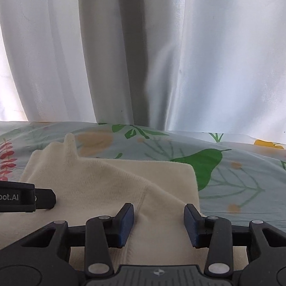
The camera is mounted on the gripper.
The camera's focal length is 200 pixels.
Prompt: Give the depth of the floral sheet at <279, 189> relative to the camera. Use cm.
Response: 19.0

Prompt: Give the depth of point <82, 74> relative to the camera. Use cm.
Response: 33.7

Prompt: Give the depth of point <152, 130> relative to the camera. Use cm.
Response: 32.2

